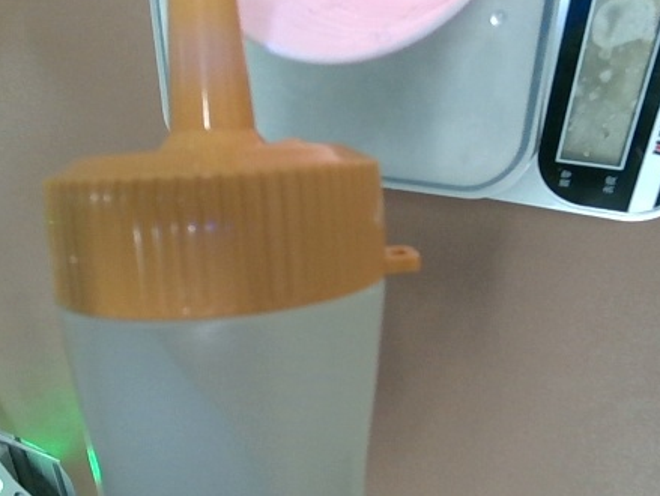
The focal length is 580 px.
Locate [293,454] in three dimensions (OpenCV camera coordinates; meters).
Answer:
(-0.005, 0.029, 0.080)

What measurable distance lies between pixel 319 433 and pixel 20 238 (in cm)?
35.0

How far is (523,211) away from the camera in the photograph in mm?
238

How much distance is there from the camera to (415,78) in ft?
0.650

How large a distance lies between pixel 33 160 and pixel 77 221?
0.987ft

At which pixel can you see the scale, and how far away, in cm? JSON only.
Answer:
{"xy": [623, 56], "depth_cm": 18.7}

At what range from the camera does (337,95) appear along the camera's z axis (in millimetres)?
211

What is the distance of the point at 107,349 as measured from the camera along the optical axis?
74 millimetres

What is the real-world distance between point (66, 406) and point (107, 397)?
1.338 ft

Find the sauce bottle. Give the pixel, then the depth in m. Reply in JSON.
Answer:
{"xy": [224, 447], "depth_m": 0.076}

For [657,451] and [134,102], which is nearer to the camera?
[657,451]

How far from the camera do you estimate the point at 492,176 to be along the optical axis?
0.663ft

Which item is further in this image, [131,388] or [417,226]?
[417,226]

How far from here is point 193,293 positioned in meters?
0.070

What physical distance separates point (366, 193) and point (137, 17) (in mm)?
231

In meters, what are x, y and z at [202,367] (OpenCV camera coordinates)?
(-0.016, 0.015, 0.073)

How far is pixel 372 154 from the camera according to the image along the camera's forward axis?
0.705 feet

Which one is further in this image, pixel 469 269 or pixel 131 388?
pixel 469 269

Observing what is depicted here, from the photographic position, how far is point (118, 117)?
0.298 metres
